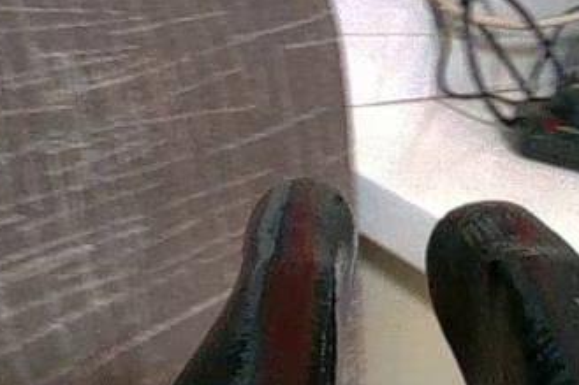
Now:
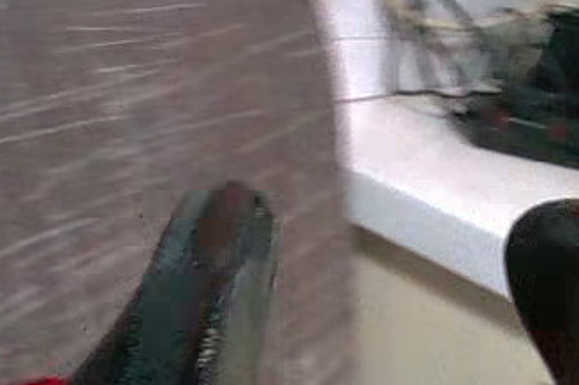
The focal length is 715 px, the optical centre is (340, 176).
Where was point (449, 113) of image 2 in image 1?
[500, 119]
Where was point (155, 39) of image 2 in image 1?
[114, 24]
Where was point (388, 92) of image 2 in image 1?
[437, 94]
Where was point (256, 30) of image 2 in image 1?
[243, 19]
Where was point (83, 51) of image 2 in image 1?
[19, 34]
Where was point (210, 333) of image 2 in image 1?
on the gripper
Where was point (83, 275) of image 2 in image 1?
[8, 277]
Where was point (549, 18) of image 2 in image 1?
out of view
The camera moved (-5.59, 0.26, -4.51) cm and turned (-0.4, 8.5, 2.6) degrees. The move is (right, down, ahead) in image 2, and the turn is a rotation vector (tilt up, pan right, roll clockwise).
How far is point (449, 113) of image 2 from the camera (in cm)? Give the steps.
Same point in image 1: (500, 119)
Lens distortion: small
With the camera's turn undone = (500, 119) rotated by (0.4, -8.5, -2.6) degrees = (389, 111)
Parallax in x = 389 - 449 = -60 px
Pixels from centre = 389 - 340 = 49 px
Depth = (focal length * move right - pixels from centre * move ahead) / parallax = (715 * (-5.59) - 49 * (-4.51)) / (-60) = (-3996.85 - (-220.99)) / (-60) = -3775.86 / (-60) = 62.9 cm
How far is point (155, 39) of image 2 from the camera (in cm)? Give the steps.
Same point in image 1: (114, 24)
Lens distortion: small
With the camera's turn undone = (114, 24) rotated by (0.4, -8.5, -2.6) degrees = (-17, 23)
Parallax in x = -17 - 155 = -172 px
Pixels from centre = -17 - 340 = -357 px
Depth = (focal length * move right - pixels from centre * move ahead) / parallax = (715 * (-5.59) - (-357) * (-4.51)) / (-172) = (-3996.85 - 1610.07) / (-172) = -5606.92 / (-172) = 32.6 cm
